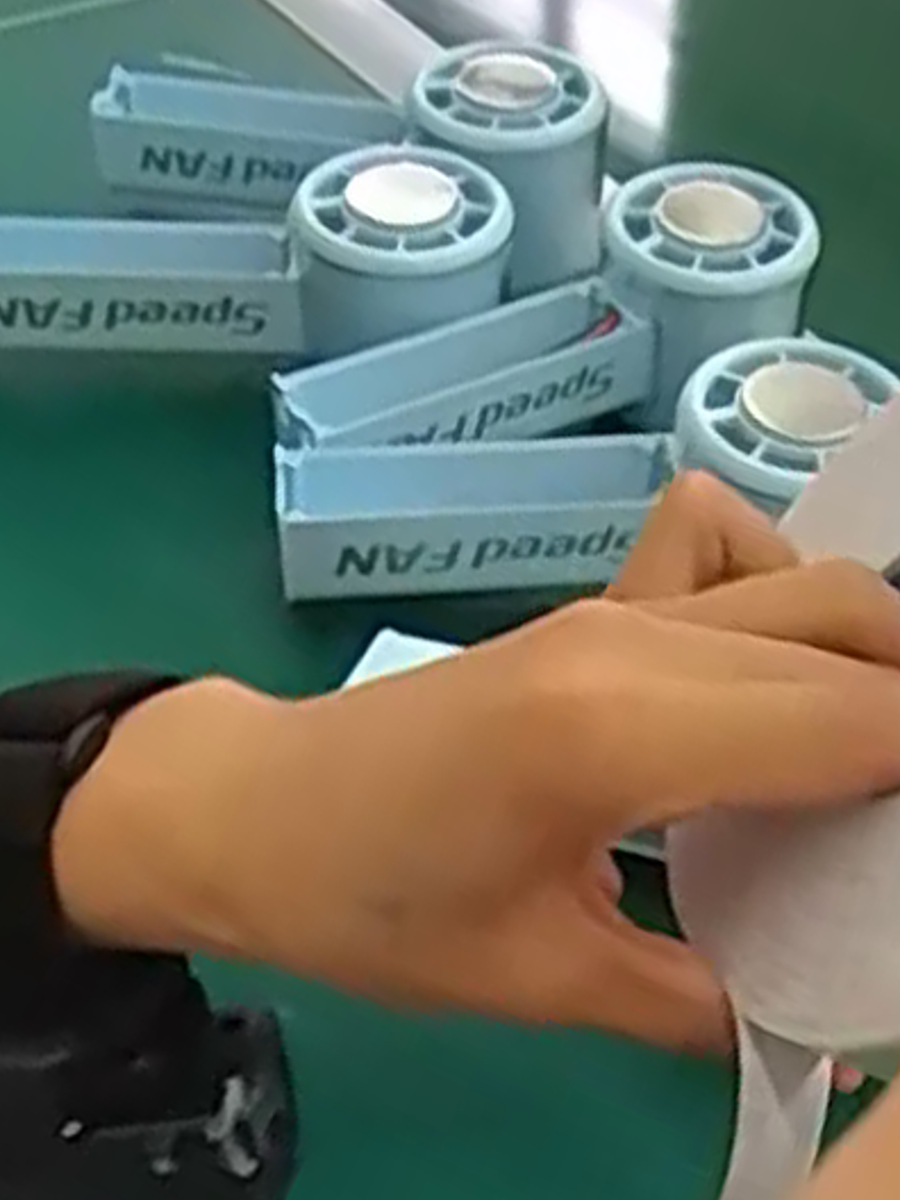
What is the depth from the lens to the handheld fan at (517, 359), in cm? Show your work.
Opposite edges: (299, 449), (784, 183)
True size across the view ≈ 14.5 cm
Apparent size = √((784 - 299)² + (449 - 183)²) = 553 px
Focal length ≈ 1740 px
Distance from the camera = focal length · true size / apparent size = 1740 · 14.5 / 553 = 45.6 cm
